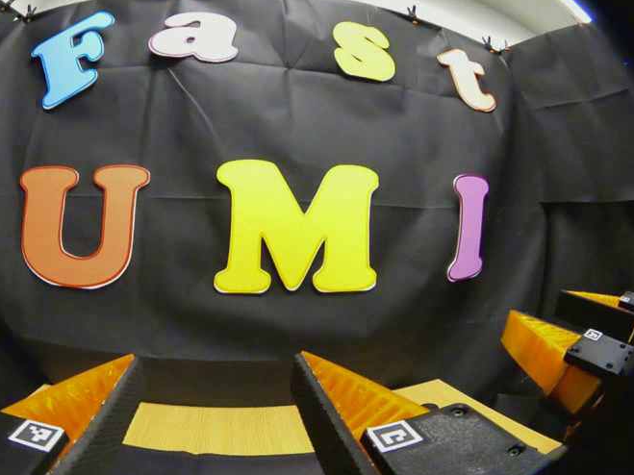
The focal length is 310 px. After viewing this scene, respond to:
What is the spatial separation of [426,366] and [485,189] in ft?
1.391

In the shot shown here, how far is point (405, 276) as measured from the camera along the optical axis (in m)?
0.548

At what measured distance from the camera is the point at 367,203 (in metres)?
0.508

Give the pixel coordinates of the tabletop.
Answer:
[218, 428]

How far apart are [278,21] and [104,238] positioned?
54.5 centimetres

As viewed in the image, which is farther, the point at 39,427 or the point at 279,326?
the point at 279,326

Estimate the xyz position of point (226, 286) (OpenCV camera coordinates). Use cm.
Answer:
(-12.5, 7.9, 41.4)

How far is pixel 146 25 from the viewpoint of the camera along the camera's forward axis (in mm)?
373

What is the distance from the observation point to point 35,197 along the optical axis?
315 mm

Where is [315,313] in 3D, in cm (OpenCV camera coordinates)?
(0.1, 13.6, 47.5)

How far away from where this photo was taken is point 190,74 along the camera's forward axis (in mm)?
400

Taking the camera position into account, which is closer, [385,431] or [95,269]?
[385,431]

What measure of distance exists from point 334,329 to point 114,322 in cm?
34.7

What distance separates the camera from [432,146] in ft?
1.852

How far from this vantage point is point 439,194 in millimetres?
561

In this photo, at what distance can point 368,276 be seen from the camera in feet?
1.677

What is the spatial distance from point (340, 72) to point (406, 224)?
1.099 ft

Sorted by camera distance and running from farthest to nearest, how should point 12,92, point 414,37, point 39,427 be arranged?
point 414,37 → point 12,92 → point 39,427
